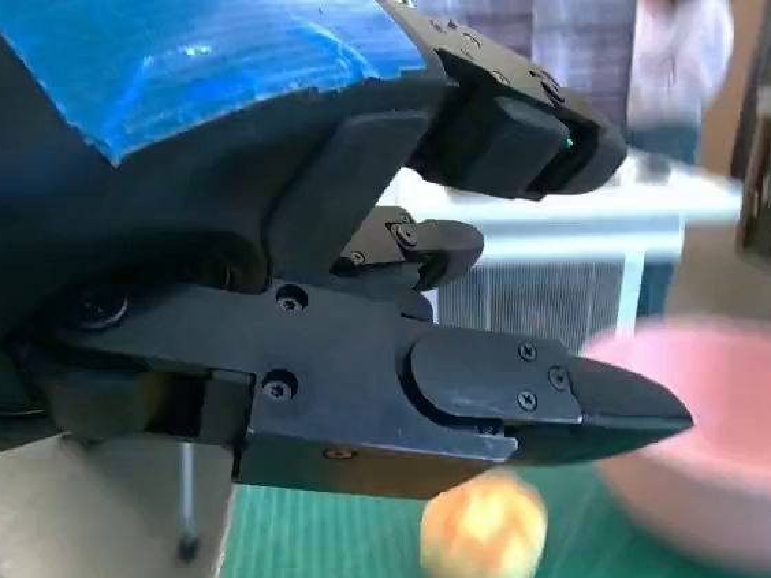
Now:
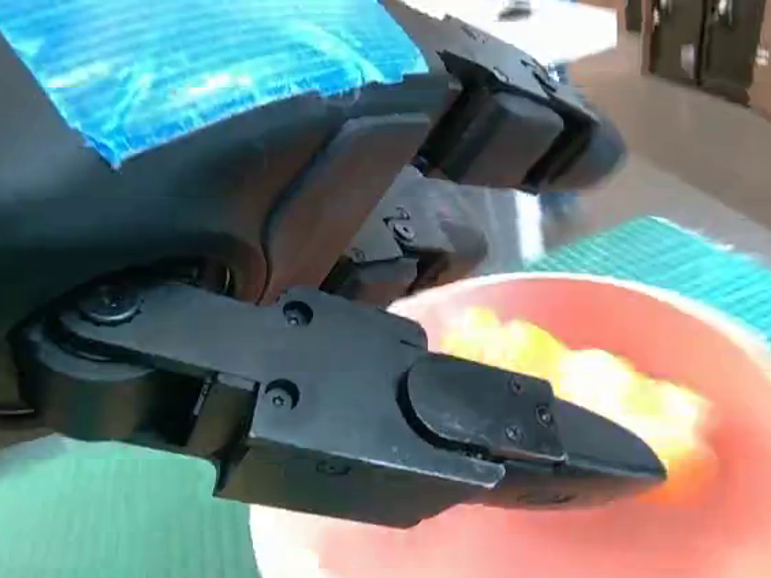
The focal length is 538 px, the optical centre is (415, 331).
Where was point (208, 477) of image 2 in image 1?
hidden
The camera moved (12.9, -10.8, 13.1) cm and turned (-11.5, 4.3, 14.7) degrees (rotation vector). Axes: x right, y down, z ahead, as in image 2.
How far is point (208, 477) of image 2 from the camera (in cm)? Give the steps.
In image 1: hidden, so can't triangulate
Estimated depth ≈ 33.4 cm
